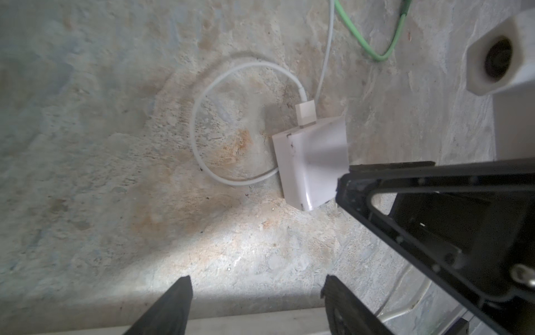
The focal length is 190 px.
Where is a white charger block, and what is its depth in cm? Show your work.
Location: (311, 149)
Edges: (307, 126), (323, 203)
Size in the image = √((323 - 307)² + (203 - 126)²) = 79 px
Physical size ≈ 5.1 cm
Depth = focal length · physical size / size in the image = 190 · 5.1 / 79 = 12.3 cm
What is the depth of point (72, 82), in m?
0.091
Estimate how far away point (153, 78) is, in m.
0.106
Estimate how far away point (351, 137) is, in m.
0.179
